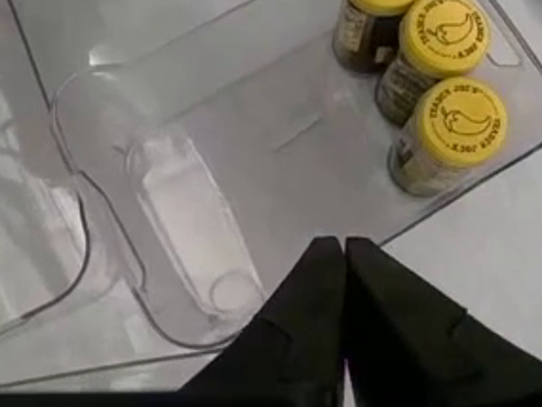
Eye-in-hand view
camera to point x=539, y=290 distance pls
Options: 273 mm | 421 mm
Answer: 421 mm
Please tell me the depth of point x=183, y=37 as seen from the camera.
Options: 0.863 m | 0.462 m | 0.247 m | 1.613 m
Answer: 0.462 m
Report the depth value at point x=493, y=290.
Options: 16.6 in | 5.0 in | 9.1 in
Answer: 16.6 in
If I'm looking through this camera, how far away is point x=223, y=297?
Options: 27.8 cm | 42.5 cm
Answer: 42.5 cm
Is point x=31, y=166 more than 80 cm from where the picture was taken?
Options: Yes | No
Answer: No
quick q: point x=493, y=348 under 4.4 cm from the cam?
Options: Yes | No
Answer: No
